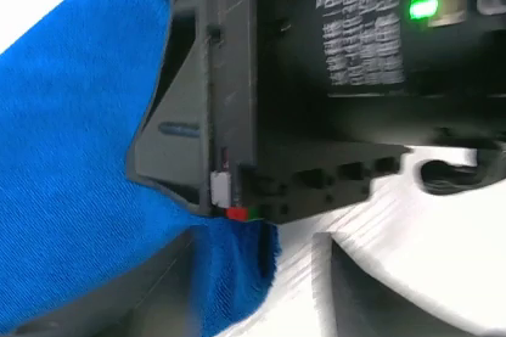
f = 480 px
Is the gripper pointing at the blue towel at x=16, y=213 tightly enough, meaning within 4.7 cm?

No.

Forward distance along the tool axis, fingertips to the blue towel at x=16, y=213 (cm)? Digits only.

3.9

